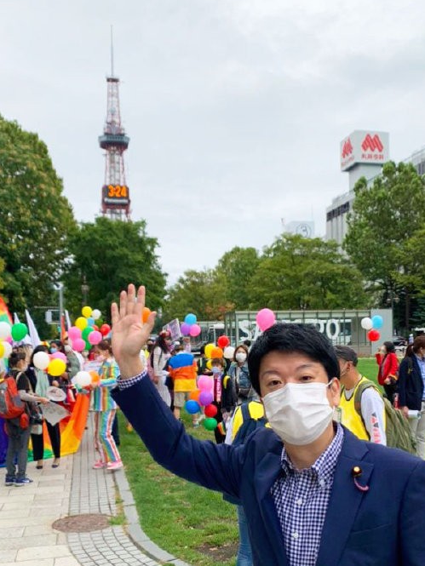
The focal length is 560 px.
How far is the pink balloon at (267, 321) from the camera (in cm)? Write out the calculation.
Opposite edges: (263, 308), (263, 332)
Real size: about 32.3 cm
Apparent size = 332 - 308 = 24 px
Depth = focal length * real size / apparent size = 560 * 32.3 / 24 = 753.7 cm
